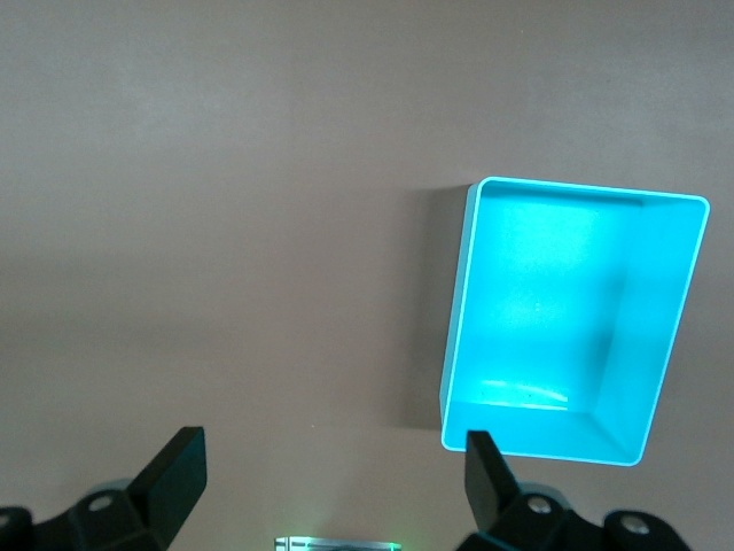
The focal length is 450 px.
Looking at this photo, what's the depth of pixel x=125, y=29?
0.515 metres

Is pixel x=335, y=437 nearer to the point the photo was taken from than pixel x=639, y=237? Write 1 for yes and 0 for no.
0

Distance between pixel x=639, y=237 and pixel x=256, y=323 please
0.508 metres

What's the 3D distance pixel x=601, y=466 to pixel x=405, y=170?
0.511 metres

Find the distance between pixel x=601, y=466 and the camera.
0.640 metres

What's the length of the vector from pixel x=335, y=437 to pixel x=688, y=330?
0.505 metres

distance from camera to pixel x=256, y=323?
0.600 metres

